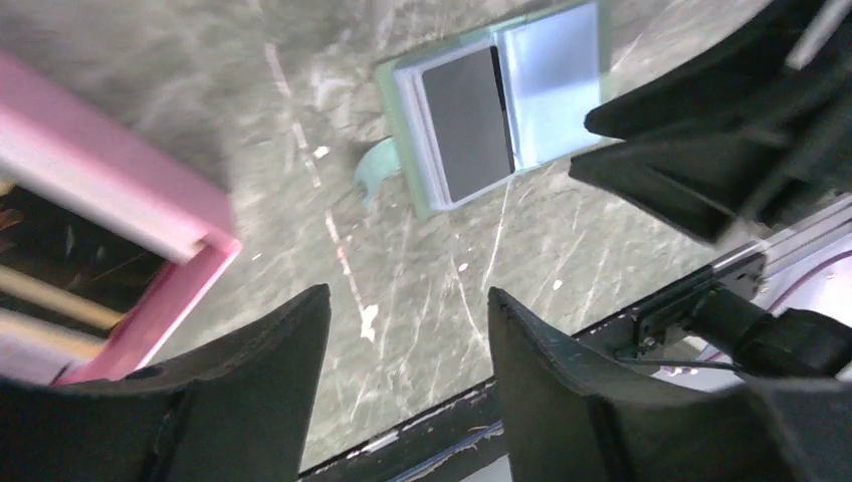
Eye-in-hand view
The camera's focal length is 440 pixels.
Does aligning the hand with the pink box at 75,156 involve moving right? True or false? false
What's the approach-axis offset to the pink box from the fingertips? about 1.5 in
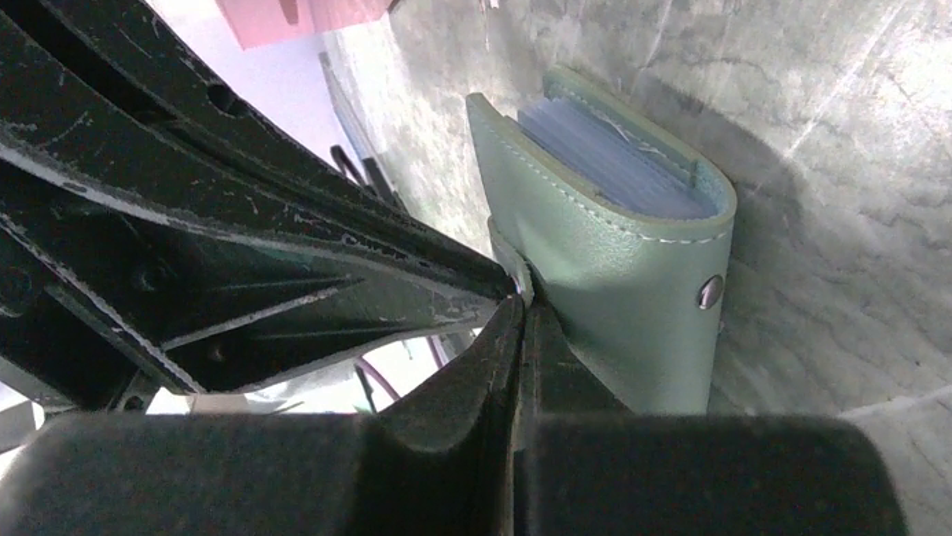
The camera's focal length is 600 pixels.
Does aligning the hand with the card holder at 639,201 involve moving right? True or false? true
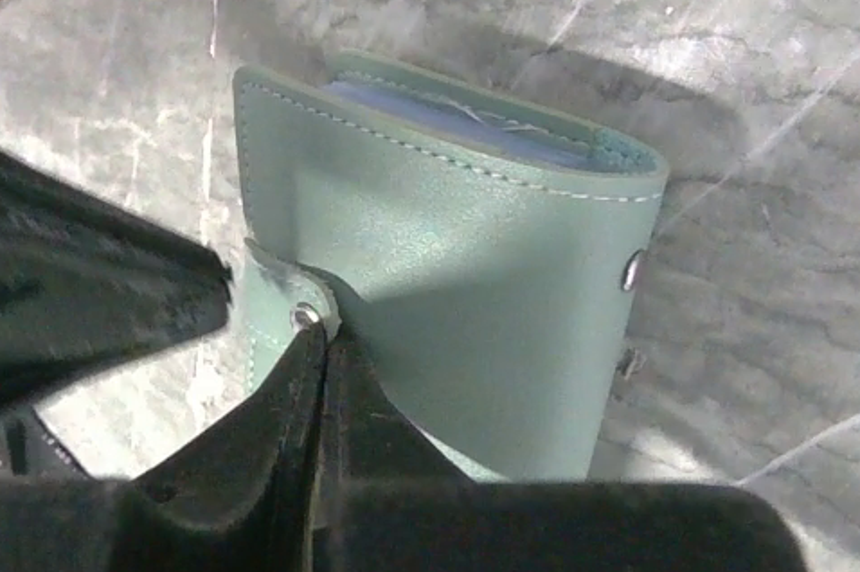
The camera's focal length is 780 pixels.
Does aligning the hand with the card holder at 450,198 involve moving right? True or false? true
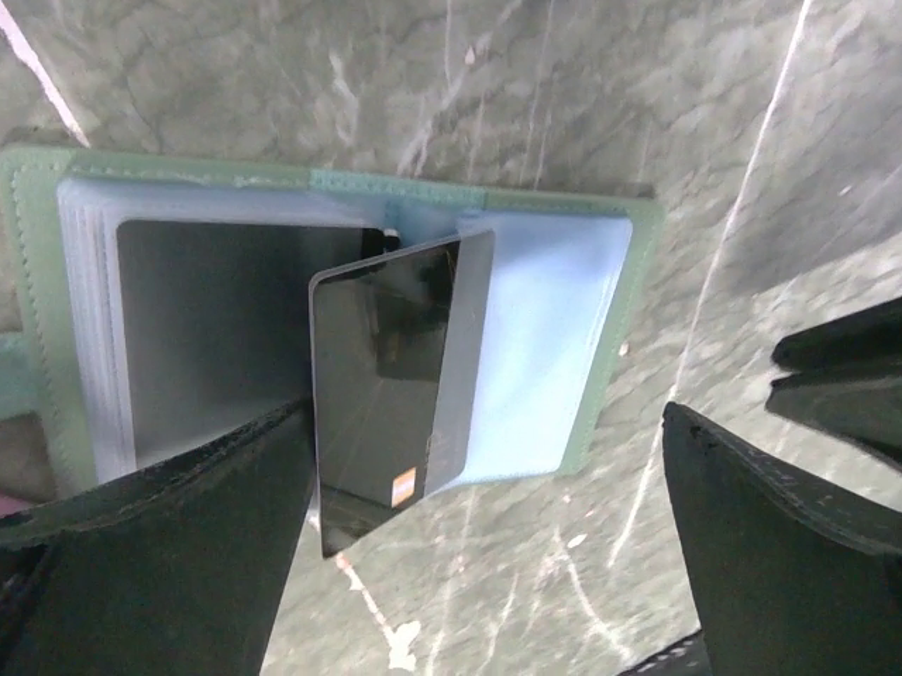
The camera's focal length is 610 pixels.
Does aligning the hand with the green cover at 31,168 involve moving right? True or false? false
